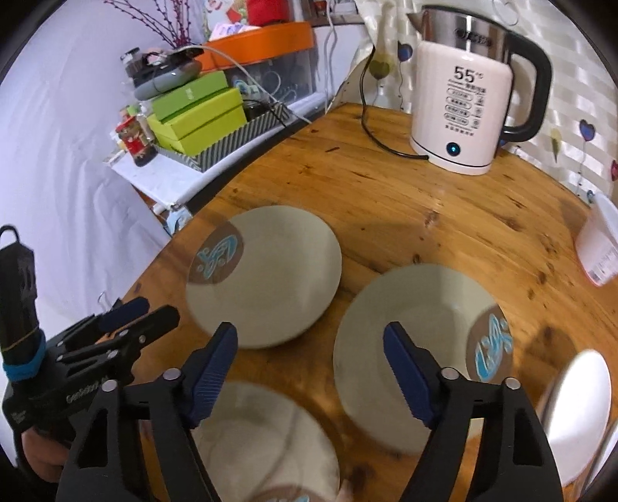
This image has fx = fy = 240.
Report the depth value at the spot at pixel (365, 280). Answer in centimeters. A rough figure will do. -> Maybe 21 centimeters.
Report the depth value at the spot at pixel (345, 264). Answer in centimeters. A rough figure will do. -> Maybe 22 centimeters.
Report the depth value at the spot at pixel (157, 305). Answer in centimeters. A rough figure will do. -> Maybe 23 centimeters.
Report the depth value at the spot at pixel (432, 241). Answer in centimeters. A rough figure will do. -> Maybe 22 centimeters.
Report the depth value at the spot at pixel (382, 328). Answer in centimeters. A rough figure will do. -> Maybe 17 centimeters.
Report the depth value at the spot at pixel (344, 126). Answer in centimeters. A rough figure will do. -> Maybe 38 centimeters.
